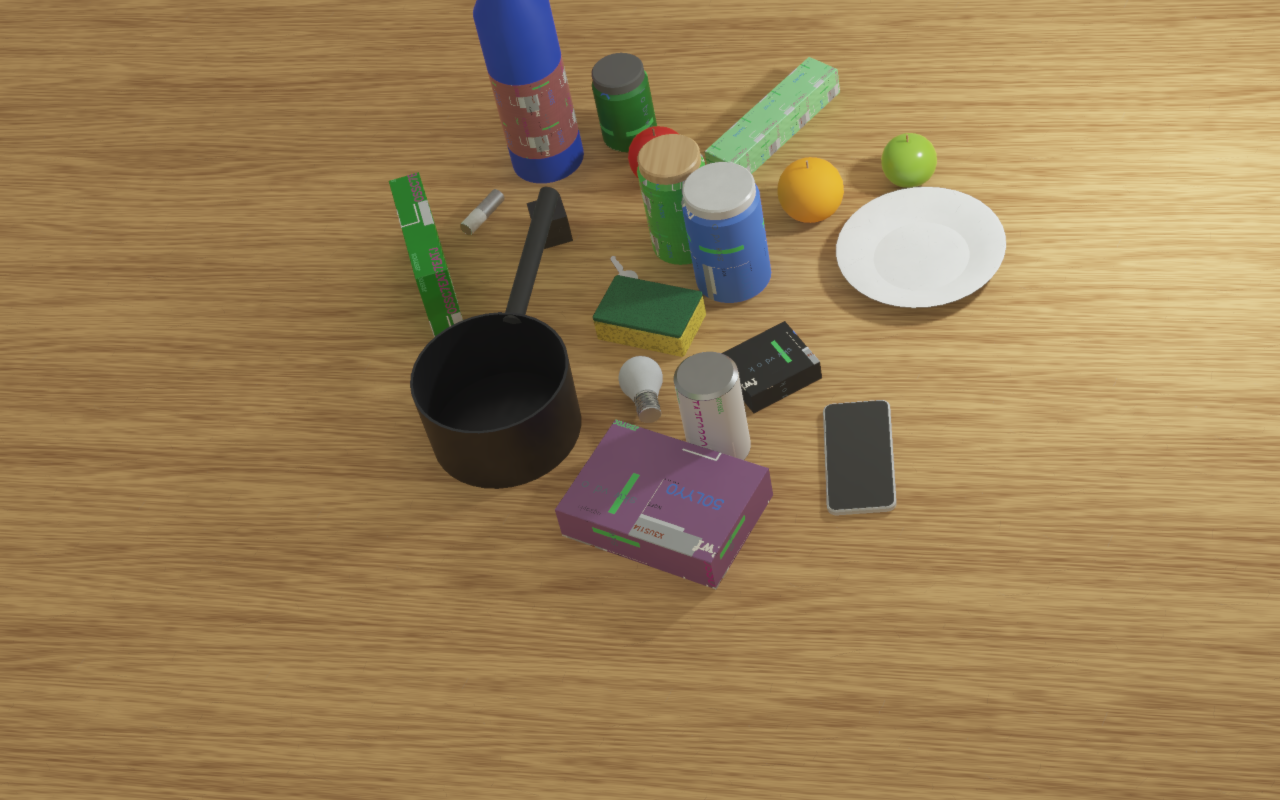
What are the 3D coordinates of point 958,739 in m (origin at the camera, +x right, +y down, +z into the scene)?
(0.296, 0.315, 2.028)

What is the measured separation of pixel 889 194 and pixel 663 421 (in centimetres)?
39.3

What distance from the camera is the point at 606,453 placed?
226.1 cm

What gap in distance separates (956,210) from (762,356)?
30.7 centimetres

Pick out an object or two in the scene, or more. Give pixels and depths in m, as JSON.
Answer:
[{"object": "plate", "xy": [921, 247], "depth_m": 2.445}]

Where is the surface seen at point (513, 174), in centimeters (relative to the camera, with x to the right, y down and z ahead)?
(-15.3, -27.2, 263.4)

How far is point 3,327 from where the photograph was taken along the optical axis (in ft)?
8.507

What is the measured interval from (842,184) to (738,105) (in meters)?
0.239

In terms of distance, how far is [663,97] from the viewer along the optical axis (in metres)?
2.685

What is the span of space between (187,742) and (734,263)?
77.0cm

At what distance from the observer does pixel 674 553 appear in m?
2.170

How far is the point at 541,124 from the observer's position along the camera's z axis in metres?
2.546

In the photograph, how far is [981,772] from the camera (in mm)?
2002

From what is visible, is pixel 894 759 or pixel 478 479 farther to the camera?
pixel 478 479

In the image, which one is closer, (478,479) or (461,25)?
(478,479)

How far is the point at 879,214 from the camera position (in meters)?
2.475

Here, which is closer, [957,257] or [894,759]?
[894,759]

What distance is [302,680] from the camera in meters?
2.186
